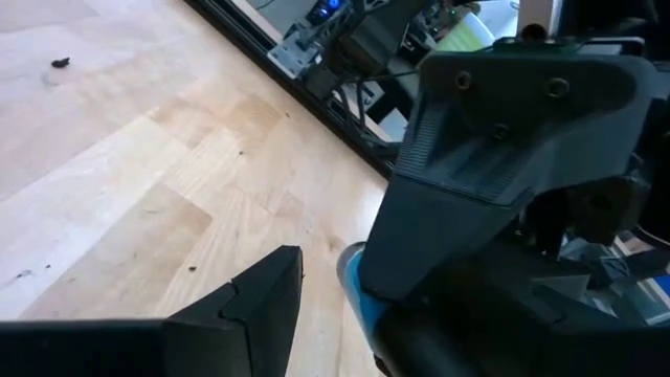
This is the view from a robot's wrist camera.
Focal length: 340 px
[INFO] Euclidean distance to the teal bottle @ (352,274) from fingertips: 28 mm.
